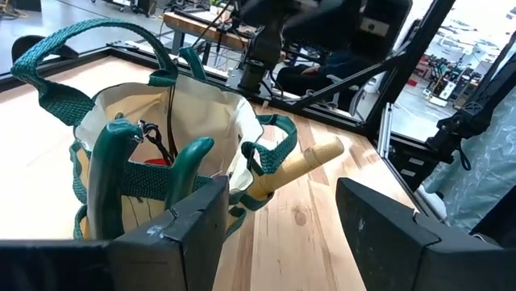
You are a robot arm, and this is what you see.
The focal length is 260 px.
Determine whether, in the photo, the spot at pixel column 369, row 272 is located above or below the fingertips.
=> The spot at pixel column 369, row 272 appears below the fingertips in the photo.
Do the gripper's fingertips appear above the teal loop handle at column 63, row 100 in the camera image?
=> No.
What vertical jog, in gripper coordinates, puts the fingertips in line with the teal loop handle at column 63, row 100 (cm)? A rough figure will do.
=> You'd move 3 centimeters up.
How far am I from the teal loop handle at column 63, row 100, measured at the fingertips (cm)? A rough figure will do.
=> approx 14 centimeters
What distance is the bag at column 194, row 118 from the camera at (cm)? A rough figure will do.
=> I'd estimate 29 centimeters.
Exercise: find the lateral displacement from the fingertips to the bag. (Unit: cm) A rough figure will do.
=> It comes to 8 centimeters to the left.
